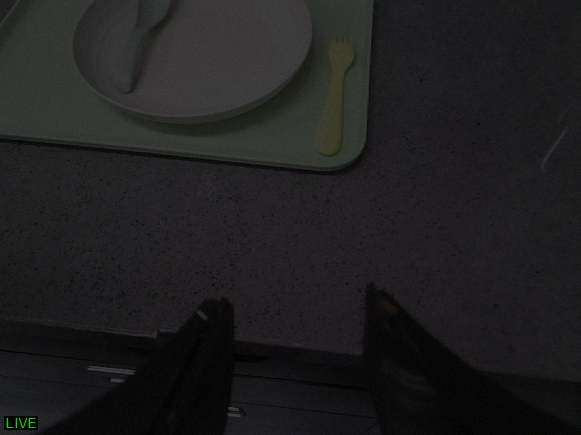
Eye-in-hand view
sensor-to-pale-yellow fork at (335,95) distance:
0.409 m
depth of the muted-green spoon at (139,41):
0.441 m
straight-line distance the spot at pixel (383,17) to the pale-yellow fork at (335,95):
0.130 m
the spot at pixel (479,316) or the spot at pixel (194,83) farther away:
The spot at pixel (194,83)
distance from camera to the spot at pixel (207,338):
0.091 m
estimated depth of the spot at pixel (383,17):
0.473 m
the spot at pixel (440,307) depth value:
0.311 m
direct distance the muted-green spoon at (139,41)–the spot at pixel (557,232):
0.406 m
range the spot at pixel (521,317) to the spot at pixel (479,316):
0.028 m
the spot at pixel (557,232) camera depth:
0.340 m
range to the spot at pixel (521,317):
0.307 m
